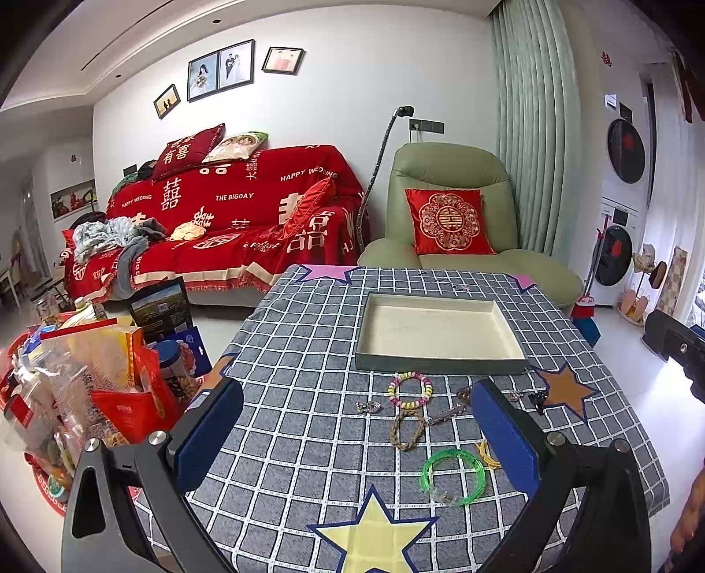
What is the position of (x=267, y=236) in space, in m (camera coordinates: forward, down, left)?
(1.387, -0.352, 0.477)

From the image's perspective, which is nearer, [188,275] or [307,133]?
[188,275]

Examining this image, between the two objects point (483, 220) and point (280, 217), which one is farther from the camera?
point (280, 217)

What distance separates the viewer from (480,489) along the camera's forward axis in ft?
0.76

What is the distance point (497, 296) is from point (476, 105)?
1769 mm

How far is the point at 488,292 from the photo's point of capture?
0.66 metres

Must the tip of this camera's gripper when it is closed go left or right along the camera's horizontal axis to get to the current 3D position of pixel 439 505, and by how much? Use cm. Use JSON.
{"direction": "right", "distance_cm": 9.2}

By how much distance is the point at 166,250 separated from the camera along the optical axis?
4.435 ft

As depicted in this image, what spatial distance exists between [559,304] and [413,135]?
4.961ft

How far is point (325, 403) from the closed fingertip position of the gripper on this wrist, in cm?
26.5

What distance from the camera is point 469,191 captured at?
130.7 cm

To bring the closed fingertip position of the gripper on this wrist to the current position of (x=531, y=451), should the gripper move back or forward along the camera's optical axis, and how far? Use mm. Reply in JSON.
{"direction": "back", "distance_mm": 71}

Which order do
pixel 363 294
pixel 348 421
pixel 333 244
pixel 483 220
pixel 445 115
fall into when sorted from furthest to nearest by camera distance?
pixel 445 115, pixel 483 220, pixel 333 244, pixel 363 294, pixel 348 421

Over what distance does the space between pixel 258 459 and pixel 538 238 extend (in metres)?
1.60

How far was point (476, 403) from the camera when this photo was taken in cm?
10.2

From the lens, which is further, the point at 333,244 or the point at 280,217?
the point at 280,217

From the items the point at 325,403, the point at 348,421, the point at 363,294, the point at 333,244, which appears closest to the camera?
the point at 348,421

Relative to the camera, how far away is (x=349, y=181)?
1713 mm

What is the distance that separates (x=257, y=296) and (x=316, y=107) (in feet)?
4.79

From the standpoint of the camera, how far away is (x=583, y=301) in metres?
1.29

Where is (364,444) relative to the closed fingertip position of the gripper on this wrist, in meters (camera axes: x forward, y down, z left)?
(0.176, 0.144, -0.012)

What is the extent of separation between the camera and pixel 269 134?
5.719ft

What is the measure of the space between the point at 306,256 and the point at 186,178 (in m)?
1.43

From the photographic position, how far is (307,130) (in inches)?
67.59

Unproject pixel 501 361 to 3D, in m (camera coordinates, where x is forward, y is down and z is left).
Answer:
(0.384, 0.096, -0.234)

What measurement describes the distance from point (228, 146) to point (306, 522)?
2105 mm

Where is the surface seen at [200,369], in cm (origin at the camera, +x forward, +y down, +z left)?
(66.7, 19.3, 44.0)
